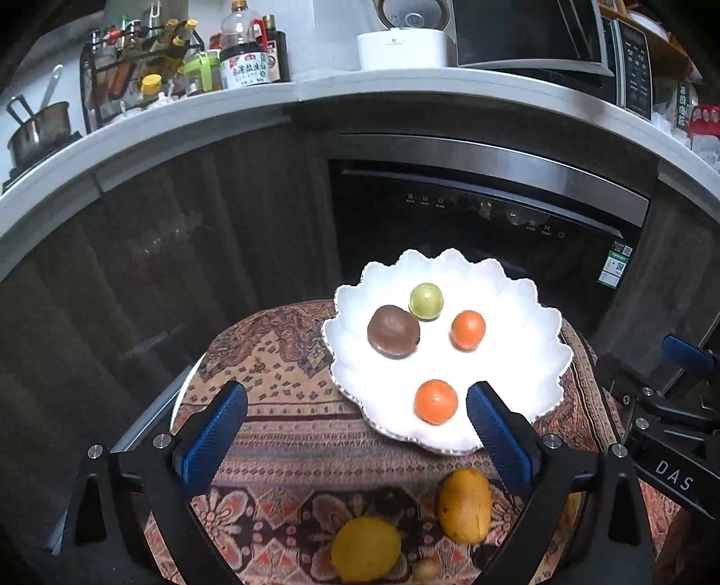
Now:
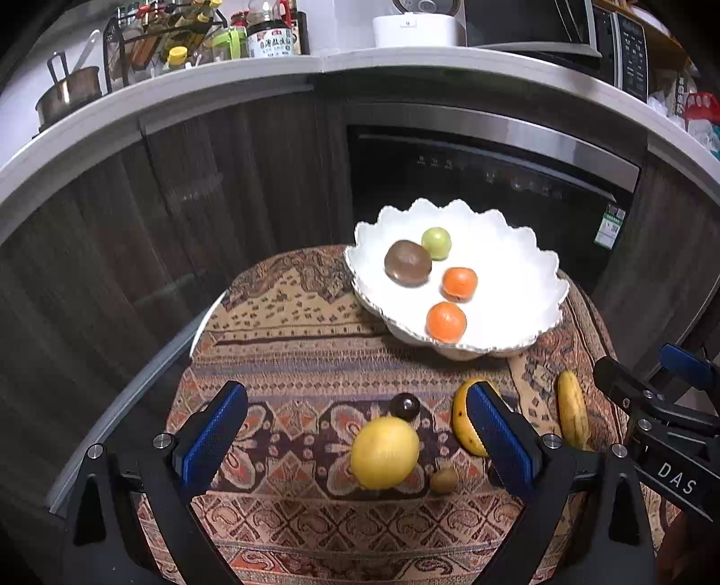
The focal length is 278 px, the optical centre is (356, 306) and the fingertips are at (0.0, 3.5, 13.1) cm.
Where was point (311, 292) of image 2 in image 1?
[290, 362]
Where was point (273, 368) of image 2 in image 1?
[252, 452]
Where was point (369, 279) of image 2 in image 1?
[350, 355]
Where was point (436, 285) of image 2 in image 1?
[428, 349]
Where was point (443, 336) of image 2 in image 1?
[432, 419]
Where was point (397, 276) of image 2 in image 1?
[381, 349]
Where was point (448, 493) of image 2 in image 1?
[431, 578]
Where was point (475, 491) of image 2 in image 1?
[459, 574]
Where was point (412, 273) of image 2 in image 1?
[398, 345]
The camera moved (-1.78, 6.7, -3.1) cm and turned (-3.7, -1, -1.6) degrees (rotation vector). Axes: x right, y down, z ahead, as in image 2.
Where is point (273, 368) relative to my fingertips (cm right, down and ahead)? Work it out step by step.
Same point in image 1: (252, 452)
Lens distortion: too large to triangulate
Estimated depth ≈ 29.4 cm
Right of the camera ≈ -9.2 cm
Down from the camera ≈ 6.9 cm
From the fingertips = (right, down, depth) - fingertips = (-9.2, 6.9, 29.4) - (0.0, 3.5, 13.1) = (-9.2, 3.4, 16.3) cm
Between the fingers? no
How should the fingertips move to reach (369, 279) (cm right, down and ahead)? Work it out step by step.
Same point in image 1: (350, 355)
Lens distortion: small
Corrected for the turn = (350, 355) rotated by (3.7, 1, 1.6) degrees = (354, 337)
Shift in y = 337 - 279 = 58 px
Pixels from centre = 337 - 306 = 31 px
Depth = (focal length * move down - pixels from centre * move ahead) / shift = (278 * 6.7 - 31 * (-3.1)) / 58 = (1862.6 - (-96.1)) / 58 = 1958.7 / 58 = 33.8 cm
Right of the camera = (x - centre x) * depth / focal length = (369 - 356) * 33.8 / 278 = 1.6 cm
Down from the camera = (y - centre y) * depth / focal length = (279 - 306) * 33.8 / 278 = -3.3 cm
From the fingertips = (right, down, depth) - fingertips = (1.6, -3.3, 33.8) - (0.0, 3.5, 13.1) = (1.6, -6.8, 20.7) cm
Between the fingers? no
